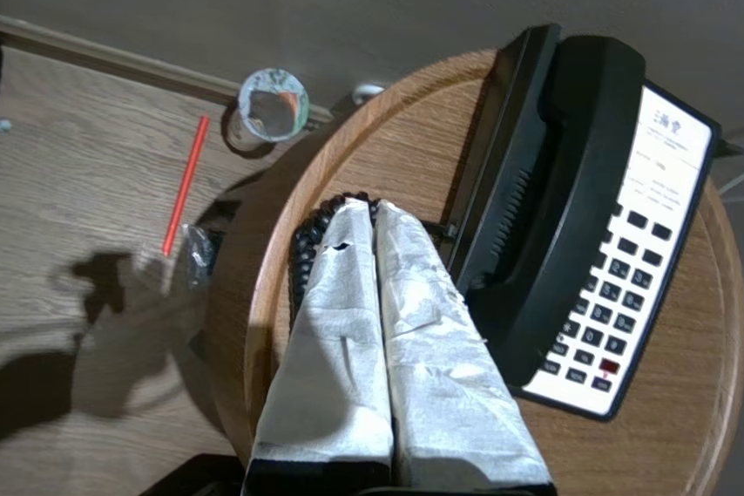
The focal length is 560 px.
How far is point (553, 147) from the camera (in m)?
0.31
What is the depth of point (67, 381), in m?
0.84
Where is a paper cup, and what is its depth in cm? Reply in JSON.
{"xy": [272, 109], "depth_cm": 76.5}
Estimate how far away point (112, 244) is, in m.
0.86
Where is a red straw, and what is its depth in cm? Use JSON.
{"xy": [186, 186], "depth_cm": 90.0}
